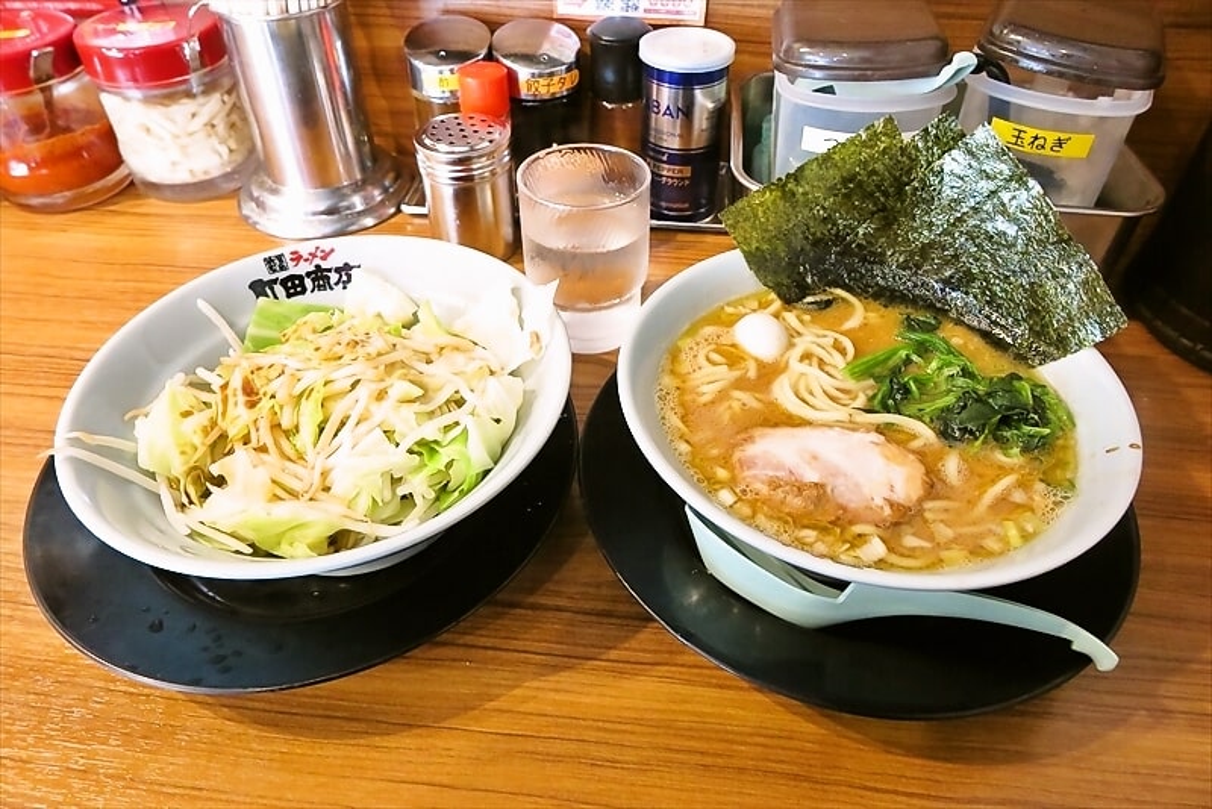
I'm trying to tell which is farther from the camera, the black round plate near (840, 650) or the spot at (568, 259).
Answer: the spot at (568, 259)
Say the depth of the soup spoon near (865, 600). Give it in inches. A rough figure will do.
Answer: 16 inches
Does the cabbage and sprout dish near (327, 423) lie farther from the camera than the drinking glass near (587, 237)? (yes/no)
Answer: no
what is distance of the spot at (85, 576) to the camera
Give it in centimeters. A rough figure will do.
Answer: 46 centimeters
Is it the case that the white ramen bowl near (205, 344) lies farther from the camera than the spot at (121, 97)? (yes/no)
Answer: no
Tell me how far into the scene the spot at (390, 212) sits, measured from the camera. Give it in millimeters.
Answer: 697 millimeters
